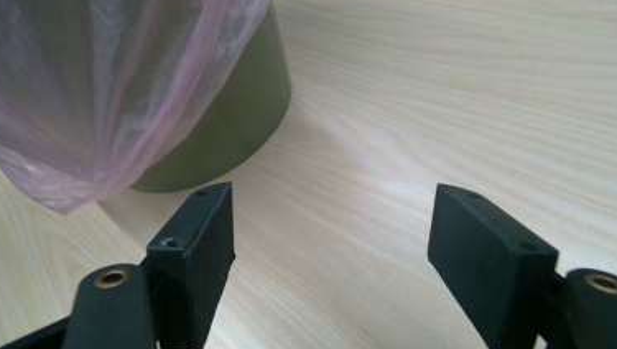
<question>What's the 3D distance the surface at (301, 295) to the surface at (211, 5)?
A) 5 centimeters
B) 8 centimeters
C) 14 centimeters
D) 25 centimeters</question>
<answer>C) 14 centimeters</answer>
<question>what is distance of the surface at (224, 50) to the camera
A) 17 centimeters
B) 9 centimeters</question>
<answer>A) 17 centimeters</answer>
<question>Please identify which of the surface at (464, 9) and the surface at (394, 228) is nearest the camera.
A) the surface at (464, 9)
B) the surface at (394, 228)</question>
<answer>B) the surface at (394, 228)</answer>
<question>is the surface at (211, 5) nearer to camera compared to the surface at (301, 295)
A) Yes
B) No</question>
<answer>A) Yes</answer>
